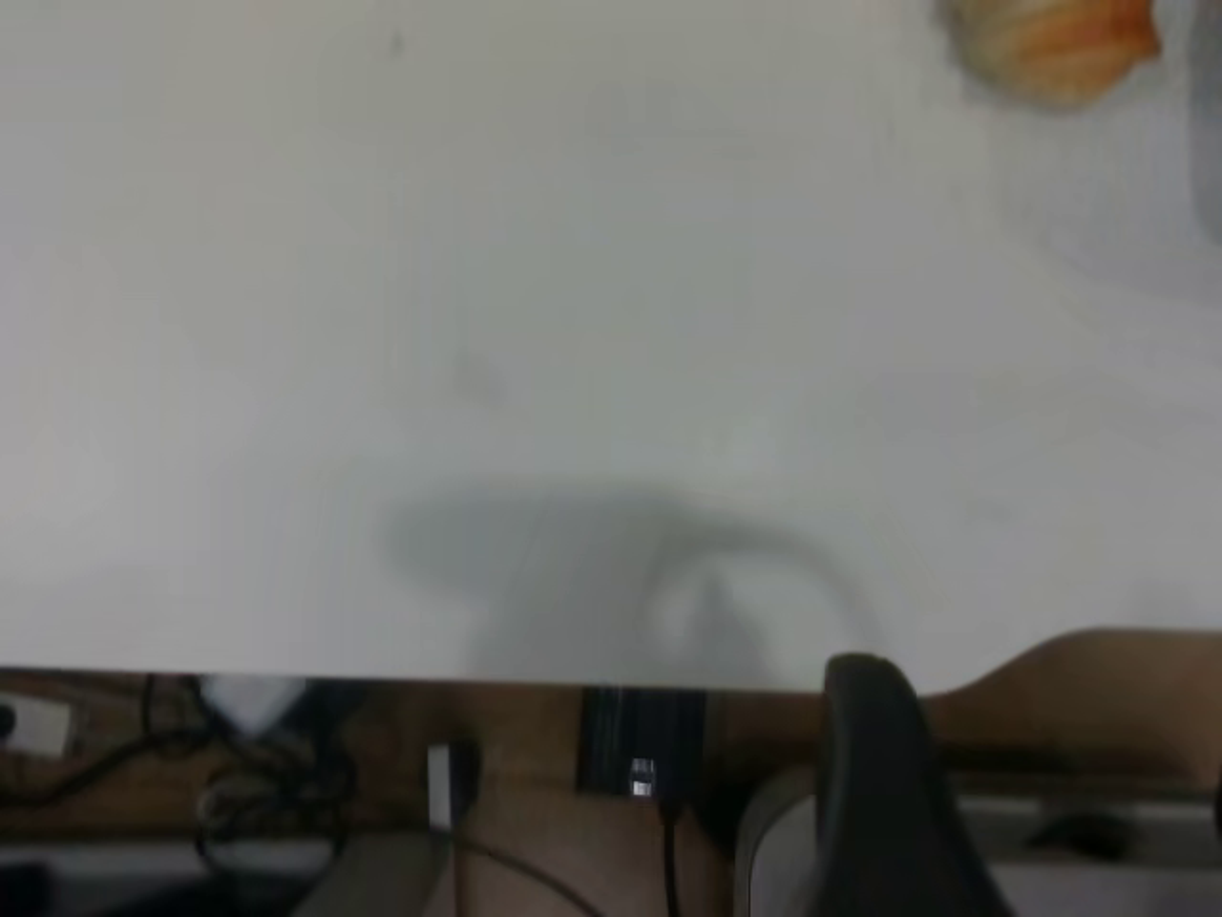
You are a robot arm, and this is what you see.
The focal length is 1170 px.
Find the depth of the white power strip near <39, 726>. 115.7 cm
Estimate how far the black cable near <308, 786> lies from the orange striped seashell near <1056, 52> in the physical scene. 104.0 cm
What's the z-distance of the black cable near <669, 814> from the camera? 119.6 cm
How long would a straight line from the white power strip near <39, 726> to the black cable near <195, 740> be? 14.9 cm
